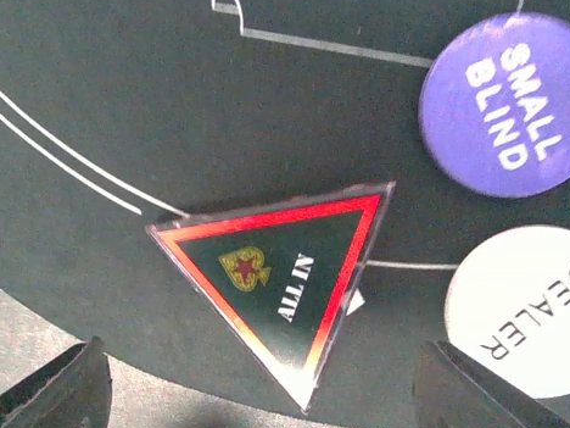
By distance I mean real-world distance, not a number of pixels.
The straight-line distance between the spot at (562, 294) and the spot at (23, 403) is 13.2 cm.
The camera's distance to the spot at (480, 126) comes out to 12.9 cm.
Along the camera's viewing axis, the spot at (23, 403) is 6.4 cm out.
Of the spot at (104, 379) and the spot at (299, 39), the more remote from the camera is the spot at (299, 39).
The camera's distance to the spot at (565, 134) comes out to 12.8 cm.
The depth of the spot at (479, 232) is 13.6 cm.
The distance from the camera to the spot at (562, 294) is 13.4 cm.
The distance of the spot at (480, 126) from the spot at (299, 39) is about 5.4 cm.
